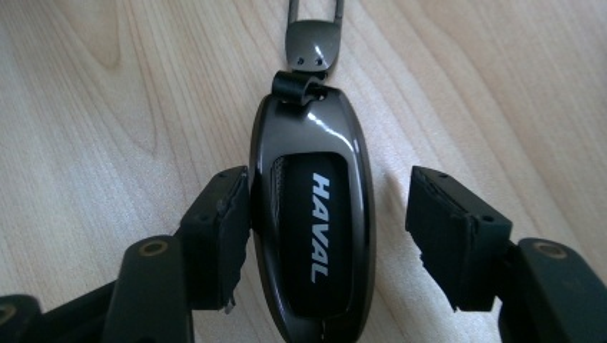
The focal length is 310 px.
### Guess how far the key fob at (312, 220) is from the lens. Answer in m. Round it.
about 0.10 m

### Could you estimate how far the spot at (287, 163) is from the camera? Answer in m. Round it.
about 0.09 m

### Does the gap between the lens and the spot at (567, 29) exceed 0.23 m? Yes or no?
no

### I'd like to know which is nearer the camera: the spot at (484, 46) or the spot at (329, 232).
the spot at (329, 232)

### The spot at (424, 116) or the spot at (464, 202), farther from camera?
the spot at (424, 116)

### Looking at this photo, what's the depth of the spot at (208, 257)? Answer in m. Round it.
about 0.07 m

